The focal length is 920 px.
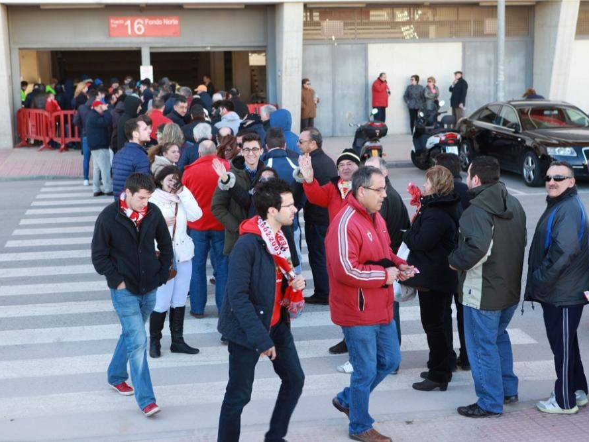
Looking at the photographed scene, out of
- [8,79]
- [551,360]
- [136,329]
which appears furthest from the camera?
[8,79]

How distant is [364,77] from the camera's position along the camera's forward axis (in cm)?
2760

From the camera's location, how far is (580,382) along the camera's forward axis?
6.87m

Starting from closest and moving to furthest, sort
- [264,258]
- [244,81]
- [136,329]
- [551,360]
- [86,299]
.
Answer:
[264,258] → [136,329] → [551,360] → [86,299] → [244,81]

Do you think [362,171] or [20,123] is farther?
[20,123]

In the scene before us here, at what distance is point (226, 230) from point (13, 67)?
19299 millimetres

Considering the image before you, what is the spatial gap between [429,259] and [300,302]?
1.58 meters

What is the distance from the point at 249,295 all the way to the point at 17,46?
74.0 ft

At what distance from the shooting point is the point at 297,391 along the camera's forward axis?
5.91 metres

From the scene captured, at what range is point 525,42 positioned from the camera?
28673mm

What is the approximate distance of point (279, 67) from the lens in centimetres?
2656

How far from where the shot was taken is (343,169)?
27.3ft

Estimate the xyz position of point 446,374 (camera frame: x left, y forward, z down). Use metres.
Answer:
(-1.21, 7.32, 1.22)

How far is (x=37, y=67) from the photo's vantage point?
31.9 metres

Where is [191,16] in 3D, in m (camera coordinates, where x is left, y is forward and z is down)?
(2.99, 26.69, -5.92)

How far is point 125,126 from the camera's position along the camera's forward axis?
10500 millimetres

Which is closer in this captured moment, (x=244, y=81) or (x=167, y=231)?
(x=167, y=231)

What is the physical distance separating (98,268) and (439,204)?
2.61 metres

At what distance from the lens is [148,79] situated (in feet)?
71.6

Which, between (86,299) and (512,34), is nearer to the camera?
(86,299)

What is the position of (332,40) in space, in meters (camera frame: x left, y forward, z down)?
(-1.14, 27.28, -5.36)

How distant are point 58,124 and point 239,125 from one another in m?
12.5

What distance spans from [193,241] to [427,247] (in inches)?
123
